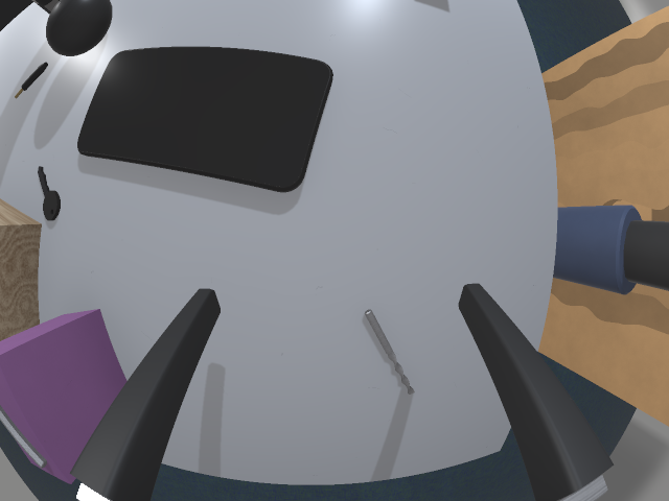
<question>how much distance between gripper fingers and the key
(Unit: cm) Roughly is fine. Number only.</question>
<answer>21</answer>
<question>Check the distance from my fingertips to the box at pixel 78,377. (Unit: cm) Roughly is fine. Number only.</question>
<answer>16</answer>
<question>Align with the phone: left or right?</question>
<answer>left</answer>
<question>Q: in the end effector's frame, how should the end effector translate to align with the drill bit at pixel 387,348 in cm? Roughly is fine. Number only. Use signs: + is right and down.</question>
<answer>[3, 5]</answer>
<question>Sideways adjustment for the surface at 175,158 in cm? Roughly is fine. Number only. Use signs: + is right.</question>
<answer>-9</answer>
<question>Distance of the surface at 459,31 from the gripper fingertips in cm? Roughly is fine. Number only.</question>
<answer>20</answer>
